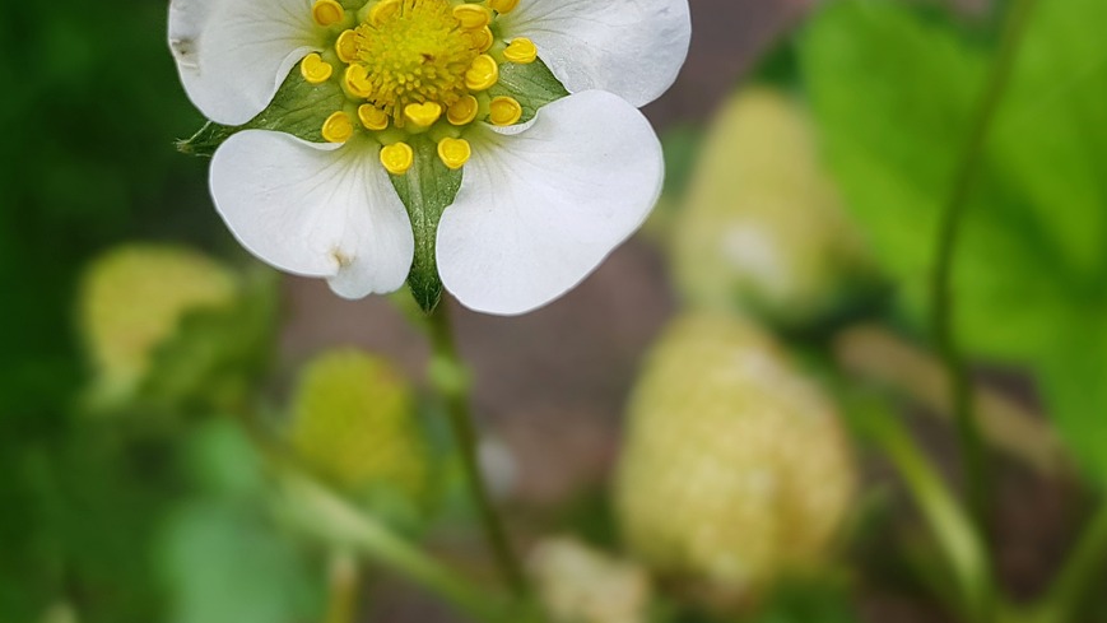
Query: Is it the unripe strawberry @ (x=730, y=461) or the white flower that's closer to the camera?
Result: white flower
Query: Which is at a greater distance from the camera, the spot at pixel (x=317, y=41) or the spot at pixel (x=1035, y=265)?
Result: spot at pixel (x=1035, y=265)
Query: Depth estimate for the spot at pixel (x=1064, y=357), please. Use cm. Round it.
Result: 13
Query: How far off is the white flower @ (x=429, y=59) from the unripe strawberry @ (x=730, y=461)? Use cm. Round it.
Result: 4
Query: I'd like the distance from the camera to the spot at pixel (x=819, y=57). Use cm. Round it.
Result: 13
